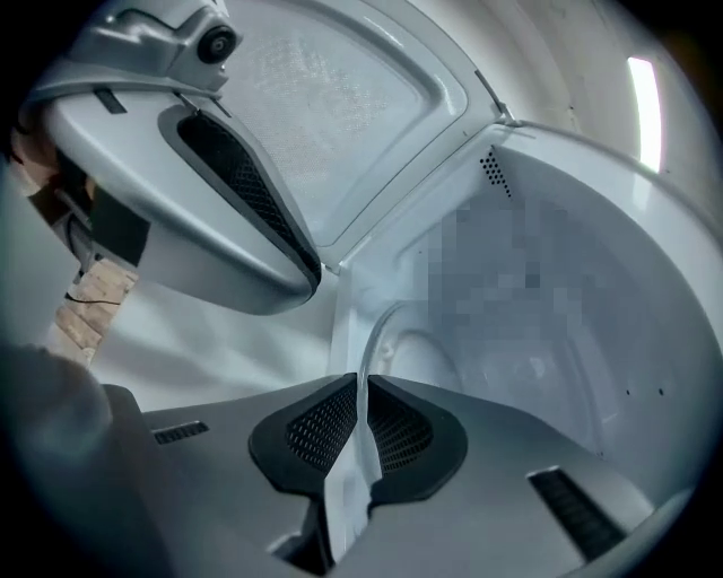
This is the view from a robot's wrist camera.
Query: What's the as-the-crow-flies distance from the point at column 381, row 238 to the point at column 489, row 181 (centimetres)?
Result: 11.6
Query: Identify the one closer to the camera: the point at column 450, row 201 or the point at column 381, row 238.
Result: point at column 450, row 201
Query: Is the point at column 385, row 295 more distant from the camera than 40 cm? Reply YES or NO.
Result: NO
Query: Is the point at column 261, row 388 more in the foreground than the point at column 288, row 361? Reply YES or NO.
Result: YES
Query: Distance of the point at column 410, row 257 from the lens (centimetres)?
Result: 21.0
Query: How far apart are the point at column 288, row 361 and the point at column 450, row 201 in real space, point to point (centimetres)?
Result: 21.3
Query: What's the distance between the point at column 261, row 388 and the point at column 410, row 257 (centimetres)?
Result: 21.5
